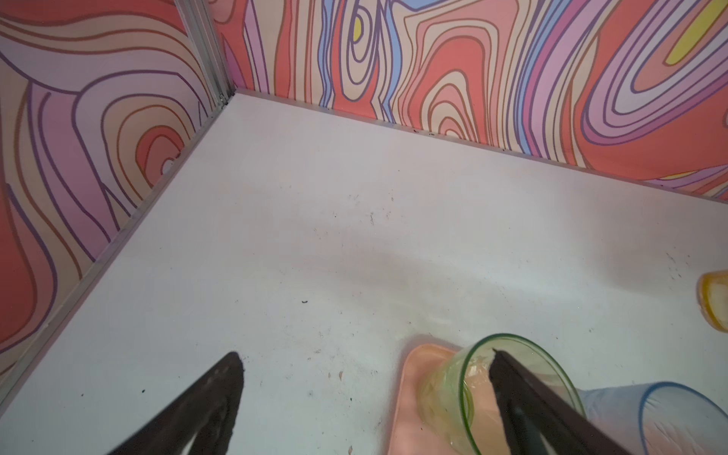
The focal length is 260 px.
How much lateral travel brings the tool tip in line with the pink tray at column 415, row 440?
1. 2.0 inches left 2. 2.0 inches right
2.

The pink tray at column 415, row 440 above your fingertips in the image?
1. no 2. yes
1.

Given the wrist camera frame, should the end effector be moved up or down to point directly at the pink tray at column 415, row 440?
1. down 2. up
1.

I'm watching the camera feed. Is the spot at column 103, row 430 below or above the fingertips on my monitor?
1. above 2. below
2.

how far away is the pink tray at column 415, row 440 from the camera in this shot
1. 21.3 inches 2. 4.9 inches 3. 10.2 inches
3.

